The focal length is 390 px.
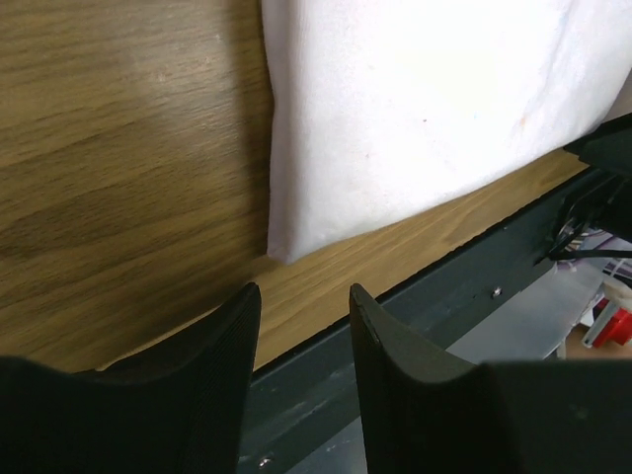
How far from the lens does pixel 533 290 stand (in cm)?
44.8

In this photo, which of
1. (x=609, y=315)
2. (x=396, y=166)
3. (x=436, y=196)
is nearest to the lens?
(x=396, y=166)

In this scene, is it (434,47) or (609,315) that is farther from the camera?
(609,315)

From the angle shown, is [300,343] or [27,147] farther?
[300,343]

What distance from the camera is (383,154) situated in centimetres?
13.2

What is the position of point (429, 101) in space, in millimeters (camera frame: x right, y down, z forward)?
(38, -49, 133)

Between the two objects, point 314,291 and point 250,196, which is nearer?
point 250,196

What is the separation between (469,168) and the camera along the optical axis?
0.17 metres

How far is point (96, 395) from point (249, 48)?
0.09 metres

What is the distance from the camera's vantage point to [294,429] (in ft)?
0.82

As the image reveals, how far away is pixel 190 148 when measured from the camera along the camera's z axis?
0.357 ft

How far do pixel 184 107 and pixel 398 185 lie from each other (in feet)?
0.26

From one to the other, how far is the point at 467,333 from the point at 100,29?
14.70 inches

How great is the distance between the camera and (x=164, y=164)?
0.11m

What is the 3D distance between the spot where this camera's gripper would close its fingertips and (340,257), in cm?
3.8

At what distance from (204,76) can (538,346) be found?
30.81 inches

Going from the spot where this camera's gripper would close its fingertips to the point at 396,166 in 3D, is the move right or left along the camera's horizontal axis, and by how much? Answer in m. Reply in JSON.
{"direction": "right", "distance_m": 0.034}

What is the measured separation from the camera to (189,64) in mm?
97

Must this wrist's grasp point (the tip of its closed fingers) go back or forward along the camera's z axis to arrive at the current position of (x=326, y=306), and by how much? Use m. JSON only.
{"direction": "forward", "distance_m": 0.049}

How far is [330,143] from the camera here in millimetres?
116

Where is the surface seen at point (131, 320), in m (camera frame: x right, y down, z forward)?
(-0.062, 0.026, 0.128)

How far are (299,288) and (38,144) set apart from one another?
0.371ft

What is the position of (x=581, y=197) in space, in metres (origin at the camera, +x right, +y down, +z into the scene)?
(0.240, -0.040, 0.350)

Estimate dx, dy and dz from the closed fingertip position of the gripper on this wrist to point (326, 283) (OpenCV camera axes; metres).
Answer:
(0.010, 0.002, 0.037)

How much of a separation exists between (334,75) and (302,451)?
0.26 meters

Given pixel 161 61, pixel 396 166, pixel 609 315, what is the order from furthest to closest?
pixel 609 315 → pixel 396 166 → pixel 161 61

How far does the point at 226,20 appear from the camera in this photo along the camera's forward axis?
97mm
